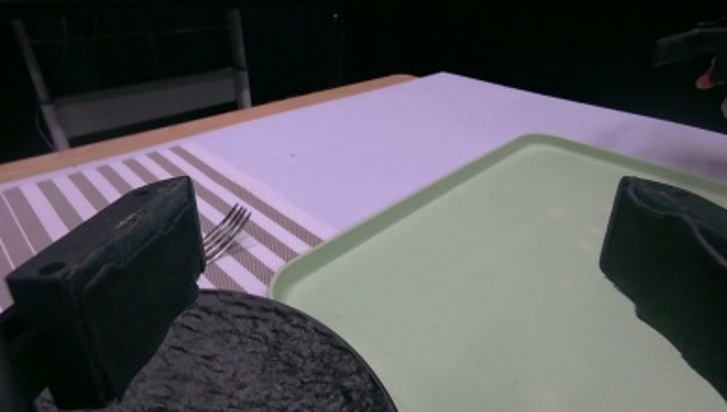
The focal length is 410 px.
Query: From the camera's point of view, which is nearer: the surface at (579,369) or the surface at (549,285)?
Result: The surface at (579,369)
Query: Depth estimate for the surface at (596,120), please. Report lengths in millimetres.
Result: About 551 millimeters
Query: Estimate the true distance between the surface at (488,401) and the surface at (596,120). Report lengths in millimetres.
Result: About 498 millimeters
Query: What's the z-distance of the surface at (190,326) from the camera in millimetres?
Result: About 198 millimeters
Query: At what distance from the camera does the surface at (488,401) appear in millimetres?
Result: About 184 millimeters
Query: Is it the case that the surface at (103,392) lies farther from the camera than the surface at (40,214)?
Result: No
